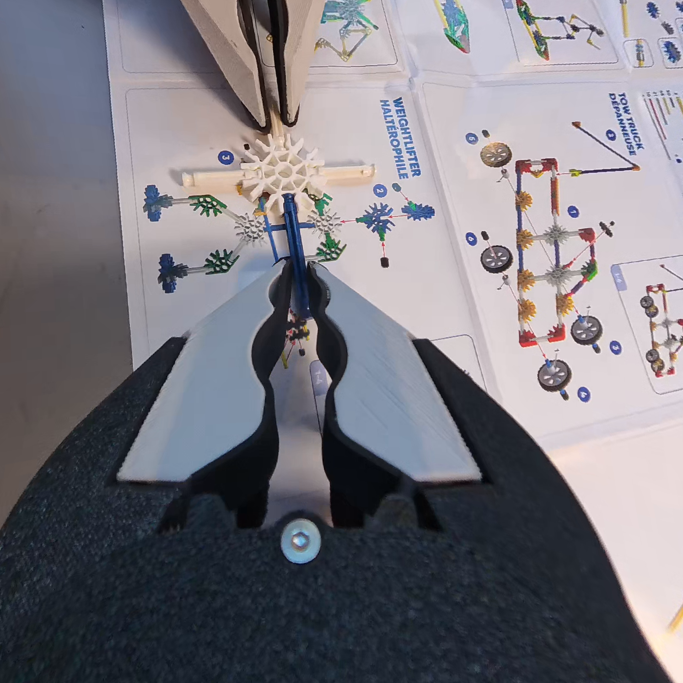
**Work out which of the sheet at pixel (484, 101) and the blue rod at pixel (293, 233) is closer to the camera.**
the blue rod

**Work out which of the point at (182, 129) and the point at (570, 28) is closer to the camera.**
the point at (182, 129)

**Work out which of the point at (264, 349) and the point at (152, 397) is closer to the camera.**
the point at (152, 397)

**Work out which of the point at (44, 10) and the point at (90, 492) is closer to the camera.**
the point at (90, 492)

